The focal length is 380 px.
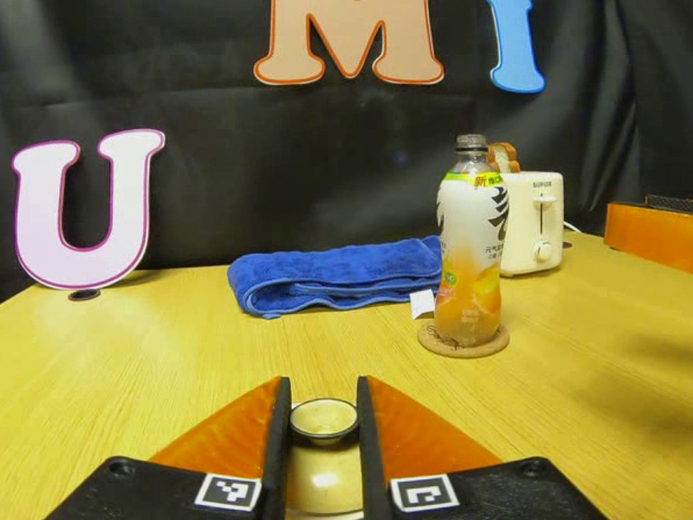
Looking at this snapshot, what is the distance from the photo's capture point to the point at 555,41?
0.66m

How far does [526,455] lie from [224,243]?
59.6cm

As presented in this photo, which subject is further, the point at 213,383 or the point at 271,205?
the point at 271,205

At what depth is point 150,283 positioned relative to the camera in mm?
562

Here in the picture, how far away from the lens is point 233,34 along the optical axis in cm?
51.9

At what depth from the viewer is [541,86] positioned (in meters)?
0.69

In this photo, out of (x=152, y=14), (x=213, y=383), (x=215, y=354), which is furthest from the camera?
(x=152, y=14)

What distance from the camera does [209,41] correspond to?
0.51 meters

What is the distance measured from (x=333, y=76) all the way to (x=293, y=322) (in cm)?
48.4

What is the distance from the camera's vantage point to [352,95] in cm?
60.8

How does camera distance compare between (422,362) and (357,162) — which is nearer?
(422,362)

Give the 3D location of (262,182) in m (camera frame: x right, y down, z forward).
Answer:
(-0.147, -0.154, 0.626)

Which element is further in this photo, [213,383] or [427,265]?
[427,265]

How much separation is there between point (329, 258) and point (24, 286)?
60.0 cm

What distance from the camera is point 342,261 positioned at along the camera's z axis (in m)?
0.56

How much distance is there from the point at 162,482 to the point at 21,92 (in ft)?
2.57

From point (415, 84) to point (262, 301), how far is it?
0.53 m

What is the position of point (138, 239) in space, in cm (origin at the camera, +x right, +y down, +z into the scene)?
(-34.8, -3.3, 55.8)

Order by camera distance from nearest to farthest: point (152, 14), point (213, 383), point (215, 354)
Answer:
1. point (213, 383)
2. point (215, 354)
3. point (152, 14)

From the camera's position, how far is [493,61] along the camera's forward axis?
65.0 cm

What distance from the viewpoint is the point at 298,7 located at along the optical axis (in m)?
0.52

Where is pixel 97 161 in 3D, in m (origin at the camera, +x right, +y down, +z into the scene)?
(-0.444, -0.190, 0.535)

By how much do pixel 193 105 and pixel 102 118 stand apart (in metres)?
0.17
